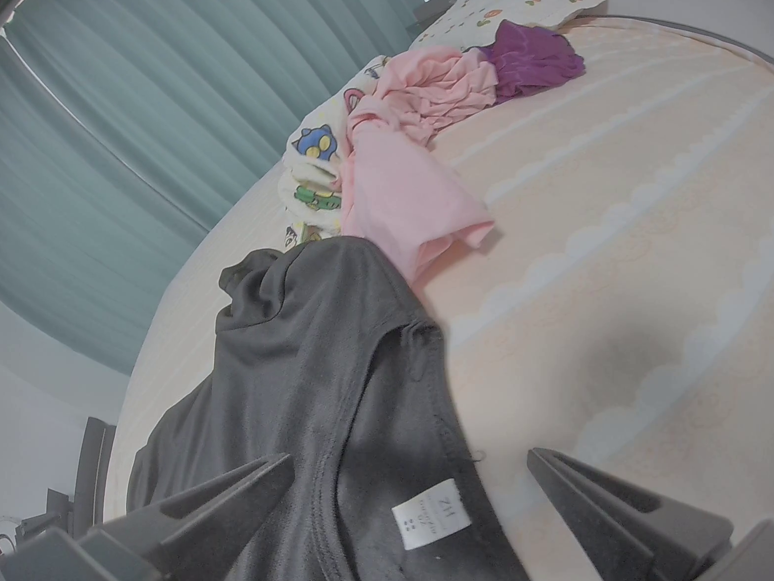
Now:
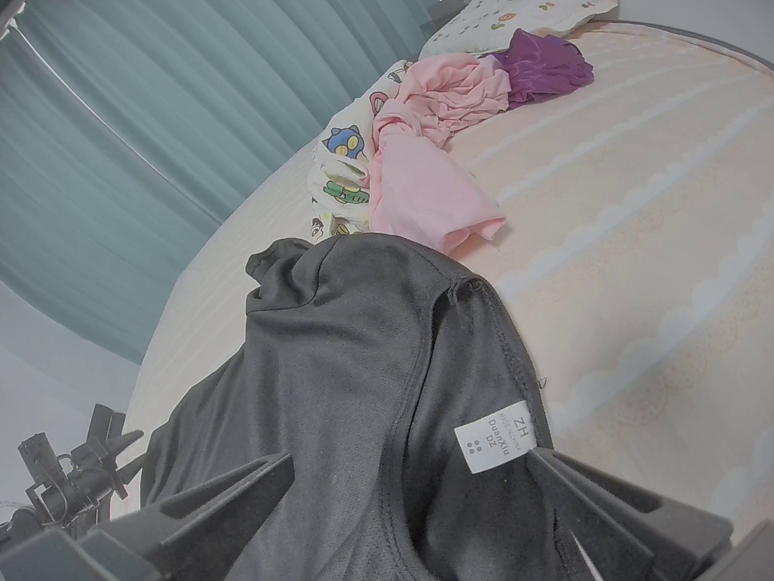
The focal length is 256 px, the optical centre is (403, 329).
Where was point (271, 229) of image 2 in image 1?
[252, 237]
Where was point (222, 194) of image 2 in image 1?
[210, 202]
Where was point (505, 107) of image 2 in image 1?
[492, 101]
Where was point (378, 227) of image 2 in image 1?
[351, 236]
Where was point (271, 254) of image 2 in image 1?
[245, 266]
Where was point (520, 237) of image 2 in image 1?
[513, 242]
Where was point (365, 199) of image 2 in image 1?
[339, 204]
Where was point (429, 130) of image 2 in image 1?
[409, 127]
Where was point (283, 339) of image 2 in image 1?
[249, 361]
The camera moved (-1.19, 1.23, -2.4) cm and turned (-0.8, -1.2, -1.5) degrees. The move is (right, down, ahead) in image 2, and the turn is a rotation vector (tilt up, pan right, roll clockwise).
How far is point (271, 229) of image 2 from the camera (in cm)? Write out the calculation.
Same point in image 1: (252, 237)
Lens distortion: too large to triangulate
Estimated depth ≈ 44.7 cm
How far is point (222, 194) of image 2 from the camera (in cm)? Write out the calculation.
Same point in image 1: (210, 202)
Lens distortion: too large to triangulate
Estimated depth ≈ 115.2 cm
